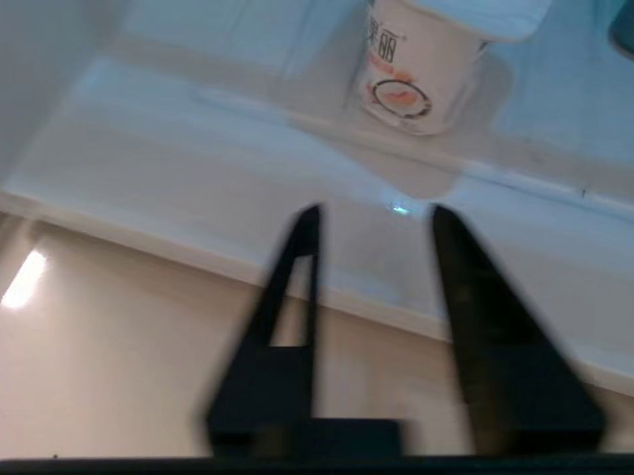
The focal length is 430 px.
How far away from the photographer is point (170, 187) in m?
0.15

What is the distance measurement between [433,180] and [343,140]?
0.118 feet

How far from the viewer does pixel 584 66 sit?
16.8 centimetres

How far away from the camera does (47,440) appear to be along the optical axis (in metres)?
0.18

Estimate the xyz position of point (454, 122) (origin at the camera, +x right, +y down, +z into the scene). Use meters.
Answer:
(0.050, -0.042, 0.153)

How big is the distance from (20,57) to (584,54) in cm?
21.4

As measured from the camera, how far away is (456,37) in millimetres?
121

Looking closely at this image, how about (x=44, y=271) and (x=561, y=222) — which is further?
(x=44, y=271)

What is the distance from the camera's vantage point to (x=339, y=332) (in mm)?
184

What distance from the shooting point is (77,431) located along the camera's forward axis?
6.94 inches

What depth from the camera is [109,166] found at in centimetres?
15.9

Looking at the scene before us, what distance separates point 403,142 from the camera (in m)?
0.15

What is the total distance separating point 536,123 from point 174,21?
0.15 m

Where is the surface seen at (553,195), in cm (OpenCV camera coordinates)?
(8.3, -1.5, 14.5)

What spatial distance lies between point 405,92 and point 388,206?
0.04 meters

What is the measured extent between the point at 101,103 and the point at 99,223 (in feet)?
0.16

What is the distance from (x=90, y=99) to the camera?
0.551ft

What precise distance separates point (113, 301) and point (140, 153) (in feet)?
0.24

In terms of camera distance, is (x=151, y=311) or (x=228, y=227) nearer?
(x=228, y=227)

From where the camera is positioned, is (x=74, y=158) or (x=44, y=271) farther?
(x=44, y=271)

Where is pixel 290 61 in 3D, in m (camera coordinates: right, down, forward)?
(-0.010, -0.070, 0.170)
